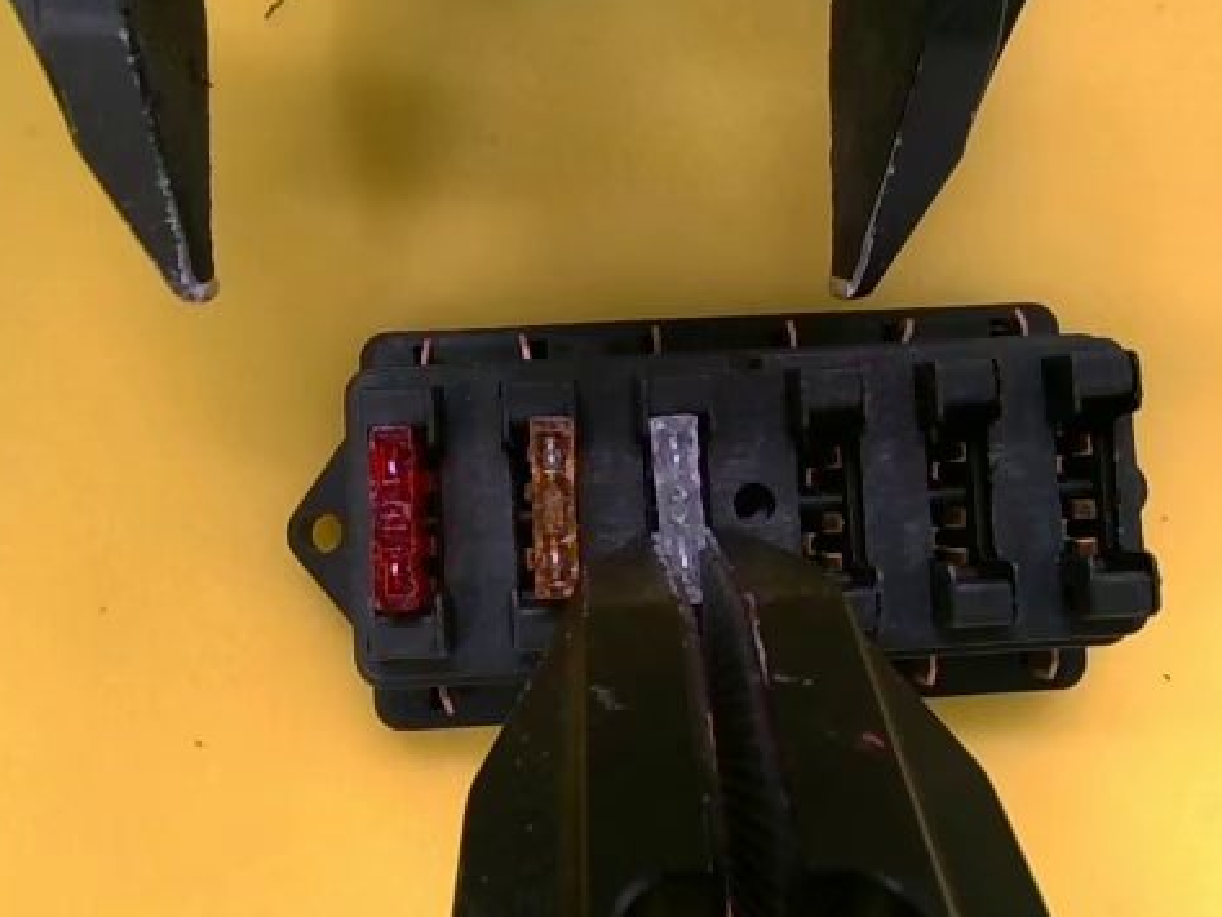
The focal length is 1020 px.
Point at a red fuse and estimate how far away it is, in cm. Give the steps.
Location: (401, 515)
Endpoints: (399, 427), (404, 616)
Apparent size = √((404 − 399)² + (616 − 427)²) = 189 px
Physical size ≈ 2.0 cm
Depth = focal length × physical size / apparent size = 1020 × 2.0 / 189 = 10.8 cm
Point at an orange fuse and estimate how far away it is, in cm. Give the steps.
Location: (551, 510)
Endpoints: (551, 417), (551, 603)
Apparent size = 603 − 417 = 186 px
Physical size ≈ 2.1 cm
Depth = focal length × physical size / apparent size = 1020 × 2.1 / 186 = 11.5 cm
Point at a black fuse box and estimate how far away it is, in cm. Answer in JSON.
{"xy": [985, 510], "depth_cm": 11.5}
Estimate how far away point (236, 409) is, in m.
0.14
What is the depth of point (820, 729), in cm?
6.6
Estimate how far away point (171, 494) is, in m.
0.14
